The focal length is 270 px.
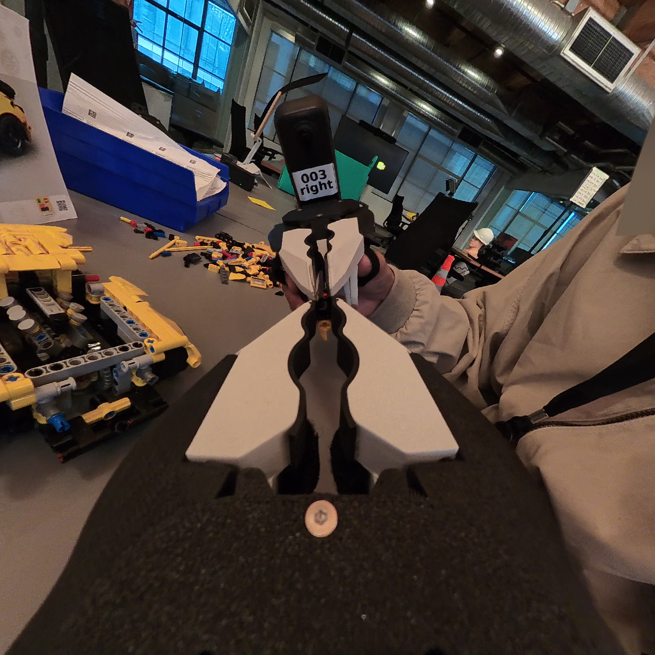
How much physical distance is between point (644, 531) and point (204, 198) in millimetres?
645

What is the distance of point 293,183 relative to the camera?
262mm

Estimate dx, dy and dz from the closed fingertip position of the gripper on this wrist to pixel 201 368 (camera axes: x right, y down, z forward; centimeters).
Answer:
(-11.5, 5.2, 9.6)

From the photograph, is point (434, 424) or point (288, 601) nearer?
point (288, 601)

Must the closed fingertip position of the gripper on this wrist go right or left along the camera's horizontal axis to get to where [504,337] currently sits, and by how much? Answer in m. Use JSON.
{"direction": "right", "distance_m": 0.245}

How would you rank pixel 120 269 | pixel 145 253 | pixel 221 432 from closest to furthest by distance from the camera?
pixel 221 432 → pixel 120 269 → pixel 145 253

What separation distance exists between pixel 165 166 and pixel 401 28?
534.6 cm

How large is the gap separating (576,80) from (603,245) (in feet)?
13.61

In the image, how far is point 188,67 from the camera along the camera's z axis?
194.71 inches

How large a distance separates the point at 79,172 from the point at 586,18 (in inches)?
162.07

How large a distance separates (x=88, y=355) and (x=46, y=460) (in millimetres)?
61

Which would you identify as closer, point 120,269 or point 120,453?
point 120,453

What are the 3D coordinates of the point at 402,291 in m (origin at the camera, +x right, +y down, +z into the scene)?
(0.095, -0.045, 0.348)

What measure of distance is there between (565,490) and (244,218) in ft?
2.40

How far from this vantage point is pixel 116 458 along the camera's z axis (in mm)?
167

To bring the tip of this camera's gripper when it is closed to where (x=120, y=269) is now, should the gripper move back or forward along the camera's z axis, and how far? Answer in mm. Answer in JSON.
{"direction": "forward", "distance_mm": 165}

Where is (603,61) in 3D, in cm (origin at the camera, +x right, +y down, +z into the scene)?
(255.3, -246.5, 254.4)

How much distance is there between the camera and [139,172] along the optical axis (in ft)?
1.35

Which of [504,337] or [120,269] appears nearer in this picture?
[120,269]

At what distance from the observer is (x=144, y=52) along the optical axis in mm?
4569

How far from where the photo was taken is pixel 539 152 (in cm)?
491.2

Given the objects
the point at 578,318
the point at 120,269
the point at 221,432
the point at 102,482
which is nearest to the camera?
the point at 221,432

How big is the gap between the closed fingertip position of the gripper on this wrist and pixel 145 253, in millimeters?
336

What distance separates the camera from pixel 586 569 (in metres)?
0.20

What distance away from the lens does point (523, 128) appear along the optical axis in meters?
4.35

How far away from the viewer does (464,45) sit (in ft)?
12.55

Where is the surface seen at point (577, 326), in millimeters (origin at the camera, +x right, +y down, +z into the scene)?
(246, -1, 271)
